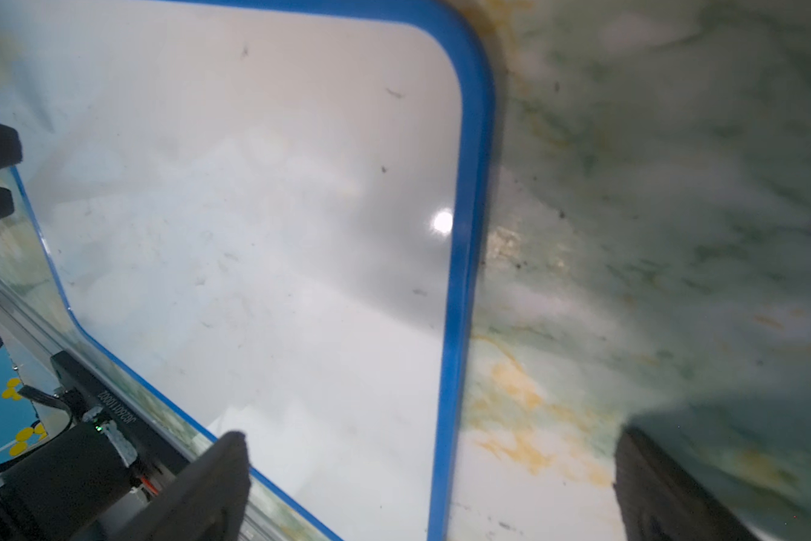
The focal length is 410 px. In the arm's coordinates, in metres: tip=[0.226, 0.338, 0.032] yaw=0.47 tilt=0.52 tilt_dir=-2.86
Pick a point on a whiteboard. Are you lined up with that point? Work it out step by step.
Whiteboard: at (256, 131)
Going straight down, the gripper lands at: (460, 385)
Error right in the image ≈ -0.068 m
Error up in the image ≈ 0.063 m
Image right, in the arm's axes = (cos(yaw), sin(yaw)) = (cos(0.47), sin(0.47)) = (0.892, 0.453)
Image up, in the arm's axes = (-sin(yaw), cos(yaw)) = (-0.453, 0.892)
Move = error right · image right + error up · image up = -0.068 · (0.892, 0.453) + 0.063 · (-0.453, 0.892) = (-0.089, 0.025) m
New position = tip + move = (0.226, 0.338) + (-0.089, 0.025) = (0.137, 0.363) m
Length of the move = √((-0.089)² + 0.025²) = 0.092 m
Lined up (within 0.02 m)? 0.092 ≥ 0.02, so no
